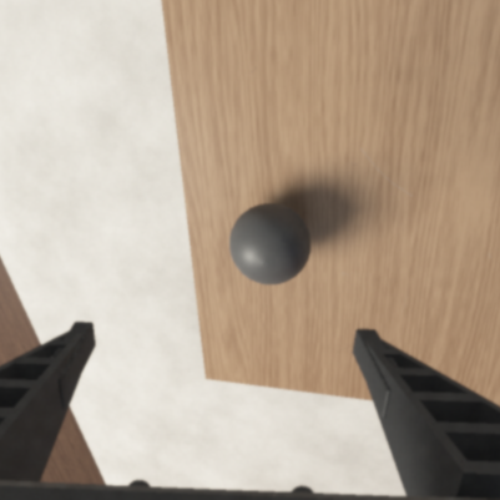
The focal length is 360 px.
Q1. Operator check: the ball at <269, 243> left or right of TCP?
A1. Right, judging by the image.

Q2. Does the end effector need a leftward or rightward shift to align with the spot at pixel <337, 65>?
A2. That's right.

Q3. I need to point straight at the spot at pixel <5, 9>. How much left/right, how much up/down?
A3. Move 6.4 inches to the left and 5.8 inches up to align with the spot at pixel <5, 9>.

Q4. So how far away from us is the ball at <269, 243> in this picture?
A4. About 9.0 inches.

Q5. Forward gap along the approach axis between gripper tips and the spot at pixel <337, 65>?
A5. Approximately 5.0 inches.

